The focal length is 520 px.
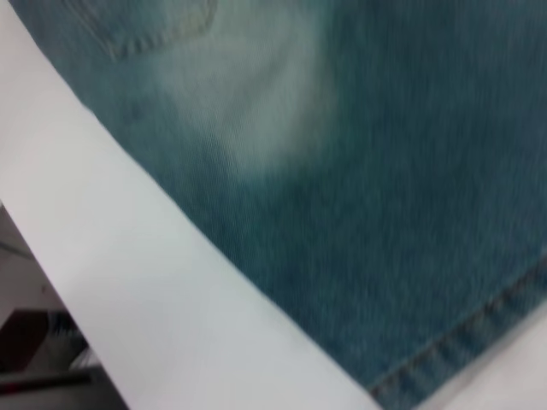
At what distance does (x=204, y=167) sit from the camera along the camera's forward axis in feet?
0.958

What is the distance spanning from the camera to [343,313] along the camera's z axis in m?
0.246

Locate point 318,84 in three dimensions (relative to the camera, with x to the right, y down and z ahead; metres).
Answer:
(0.021, -0.065, 0.278)

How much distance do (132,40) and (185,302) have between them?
0.173 metres

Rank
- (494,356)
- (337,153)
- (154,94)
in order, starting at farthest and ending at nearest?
(154,94), (337,153), (494,356)

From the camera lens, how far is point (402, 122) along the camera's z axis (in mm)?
256

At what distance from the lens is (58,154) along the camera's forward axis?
336 mm

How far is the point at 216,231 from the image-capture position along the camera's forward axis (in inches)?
11.03

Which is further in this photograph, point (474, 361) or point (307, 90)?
point (307, 90)

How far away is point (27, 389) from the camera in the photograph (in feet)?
1.923

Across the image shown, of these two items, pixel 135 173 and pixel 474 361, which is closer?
pixel 474 361

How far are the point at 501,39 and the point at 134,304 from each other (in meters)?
0.233

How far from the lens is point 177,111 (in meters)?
0.308

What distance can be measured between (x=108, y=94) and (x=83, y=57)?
0.039 metres

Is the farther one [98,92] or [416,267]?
[98,92]

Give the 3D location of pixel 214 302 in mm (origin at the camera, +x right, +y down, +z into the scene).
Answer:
(-34, 51, 273)

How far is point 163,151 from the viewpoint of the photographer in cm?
30.4

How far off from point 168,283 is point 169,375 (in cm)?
4.8

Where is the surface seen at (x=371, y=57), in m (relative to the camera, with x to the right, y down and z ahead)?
(0.048, -0.077, 0.270)

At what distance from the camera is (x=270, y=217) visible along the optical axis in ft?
0.887

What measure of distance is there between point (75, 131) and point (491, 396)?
0.279 metres

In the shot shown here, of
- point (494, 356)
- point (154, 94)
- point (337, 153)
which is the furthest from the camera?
point (154, 94)

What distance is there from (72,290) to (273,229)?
13.2cm
